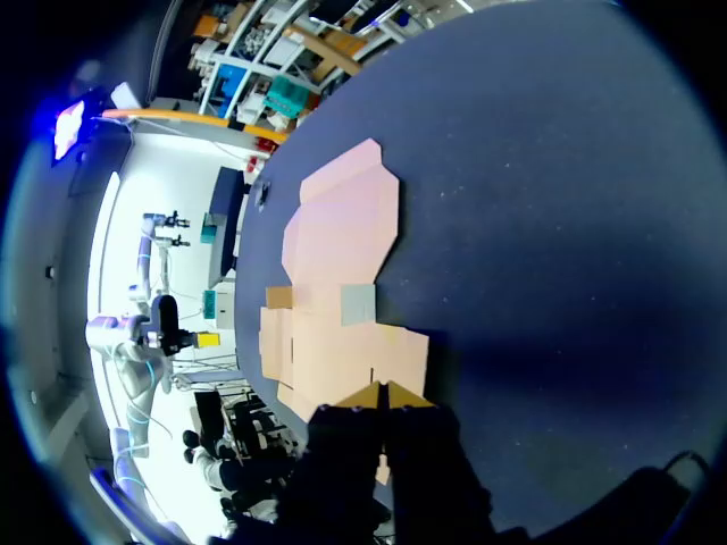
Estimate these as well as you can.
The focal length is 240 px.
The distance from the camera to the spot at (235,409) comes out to 186 centimetres.
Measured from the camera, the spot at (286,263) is 39 centimetres away.
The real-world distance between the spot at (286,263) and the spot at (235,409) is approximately 231 centimetres.
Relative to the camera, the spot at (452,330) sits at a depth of 18 centimetres.
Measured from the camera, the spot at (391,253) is 22 centimetres away.
